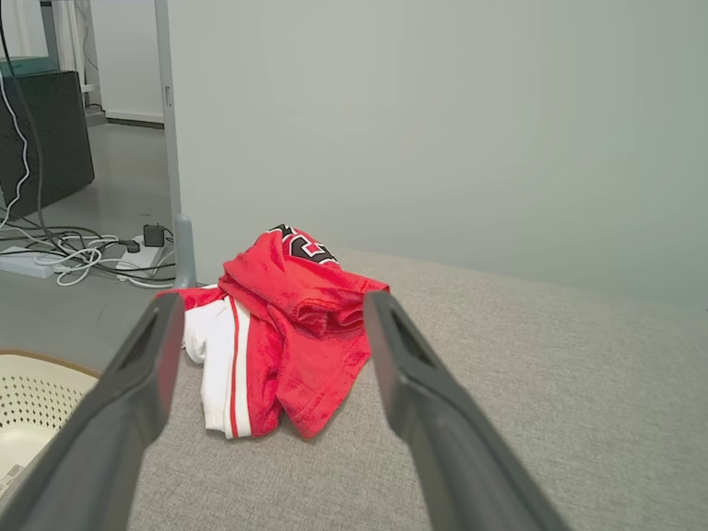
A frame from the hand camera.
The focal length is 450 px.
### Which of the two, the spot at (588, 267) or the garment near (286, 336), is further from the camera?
the spot at (588, 267)

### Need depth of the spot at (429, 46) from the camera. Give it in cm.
73.1cm

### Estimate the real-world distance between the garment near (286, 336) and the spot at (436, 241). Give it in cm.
59.1cm

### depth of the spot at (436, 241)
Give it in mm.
859mm

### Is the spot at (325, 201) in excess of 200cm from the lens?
no

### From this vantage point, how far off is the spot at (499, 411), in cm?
32.3cm

